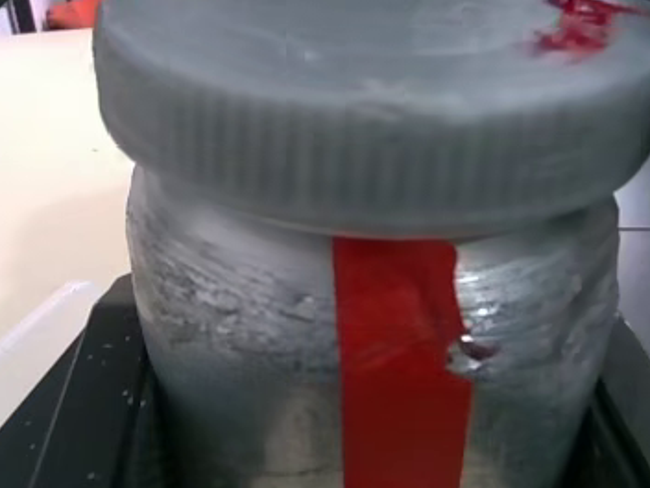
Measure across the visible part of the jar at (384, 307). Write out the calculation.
True size ~ 4.2 cm
Edge pixels: (139, 307), (615, 307)
Size in the image = 615 - 139 = 476 px
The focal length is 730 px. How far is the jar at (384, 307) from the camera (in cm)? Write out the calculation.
Depth = focal length * true size / size in the image = 730 * 4.2 / 476 = 6.4 cm
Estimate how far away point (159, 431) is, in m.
0.071
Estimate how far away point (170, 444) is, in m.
0.074
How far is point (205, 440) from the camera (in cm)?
6.7
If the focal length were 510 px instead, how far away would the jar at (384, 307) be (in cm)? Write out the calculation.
Depth = focal length * true size / size in the image = 510 * 4.2 / 476 = 4.5 cm
